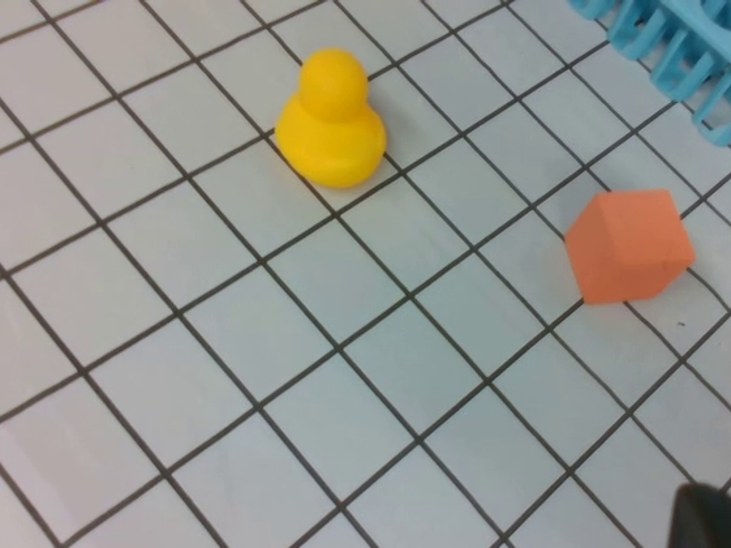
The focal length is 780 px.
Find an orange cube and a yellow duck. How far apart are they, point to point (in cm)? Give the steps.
Orange cube: pixel (630, 245), depth ≈ 33.1 cm
Yellow duck: pixel (331, 120), depth ≈ 33.6 cm
Gap across the image ≈ 13.7 cm
Depth gap = 33.6 − 33.1 = 0.5 cm
Total distance = √(gap across the image² + depth gap²) = √(13.7² + 0.5²) = 13.7 cm
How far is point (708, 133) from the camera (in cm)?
42.1
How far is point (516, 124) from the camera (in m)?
0.40
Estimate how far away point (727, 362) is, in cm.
36.4
